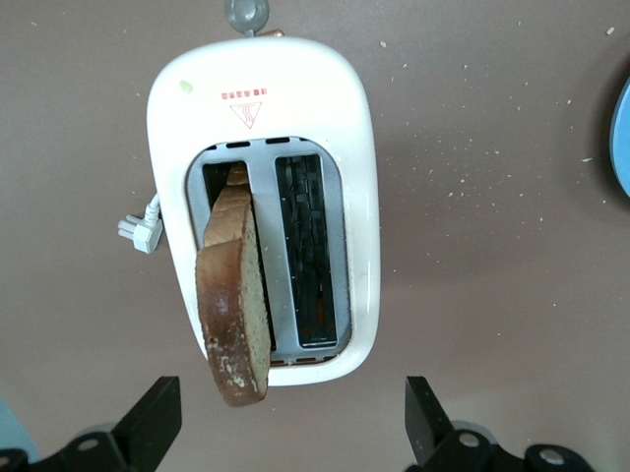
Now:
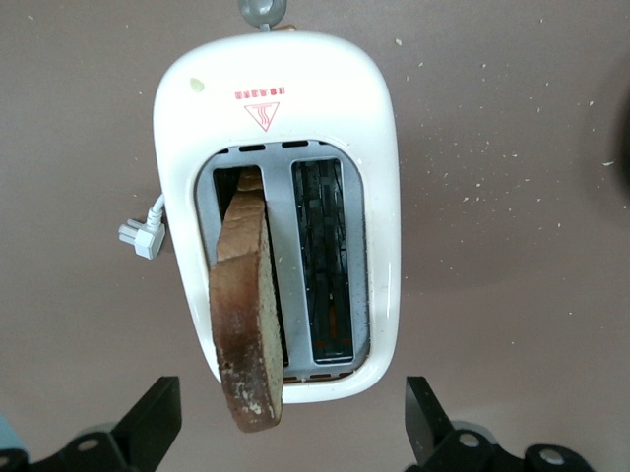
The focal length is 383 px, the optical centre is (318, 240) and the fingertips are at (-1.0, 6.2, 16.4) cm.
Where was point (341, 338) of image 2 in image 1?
[326, 325]
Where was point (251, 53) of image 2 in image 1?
[235, 57]
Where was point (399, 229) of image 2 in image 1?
[377, 220]
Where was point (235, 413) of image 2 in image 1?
[221, 386]
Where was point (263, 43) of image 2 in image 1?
[246, 48]
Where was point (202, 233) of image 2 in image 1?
[193, 224]
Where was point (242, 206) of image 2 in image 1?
[229, 199]
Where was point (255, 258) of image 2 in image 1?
[238, 244]
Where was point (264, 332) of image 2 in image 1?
[246, 311]
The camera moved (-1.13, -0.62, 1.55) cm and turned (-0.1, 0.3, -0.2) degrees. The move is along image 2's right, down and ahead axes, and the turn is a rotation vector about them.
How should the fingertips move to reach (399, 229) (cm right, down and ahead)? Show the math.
Match in image 1: (377, 220)
Lens distortion: small
Without the rotation = (377, 220) rotated by (0.1, -0.3, 0.2) degrees = (375, 220)
Disparity in x = 375 - 399 = -24 px
Pixels from centre = 375 - 318 = 57 px
Depth = (focal length * move right - pixels from centre * move ahead) / disparity = (383 * (-1.13) - 57 * 1.55) / (-24) = (-432.79 - 88.35) / (-24) = -521.14 / (-24) = 21.7 cm
Right of the camera = (x - centre x) * depth / focal length = (399 - 318) * 21.7 / 383 = 4.6 cm
Down from the camera = (y - centre y) * depth / focal length = (229 - 240) * 21.7 / 383 = -0.6 cm
From the fingertips = (right, down, depth) - fingertips = (4.6, -0.6, 21.7) - (-1.0, 6.2, 16.4) = (5.6, -6.8, 5.3) cm
Between the fingers? no
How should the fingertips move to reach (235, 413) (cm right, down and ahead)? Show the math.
Match in image 1: (221, 386)
Lens distortion: small
Without the rotation = (221, 386) rotated by (0.1, -0.3, 0.2) degrees = (218, 385)
Disparity in y = 385 - 413 = -28 px
Pixels from centre = 385 - 240 = 145 px
Depth = (focal length * move down - pixels from centre * move ahead) / disparity = (383 * (-0.62) - 145 * 1.55) / (-28) = (-237.46 - 224.75) / (-28) = -462.21 / (-28) = 16.5 cm
Right of the camera = (x - centre x) * depth / focal length = (235 - 318) * 16.5 / 383 = -3.6 cm
Down from the camera = (y - centre y) * depth / focal length = (413 - 240) * 16.5 / 383 = 7.5 cm
From the fingertips = (right, down, depth) - fingertips = (-3.6, 7.5, 16.5) - (-1.0, 6.2, 16.4) = (-2.6, 1.3, 0.1) cm
Between the fingers? maybe
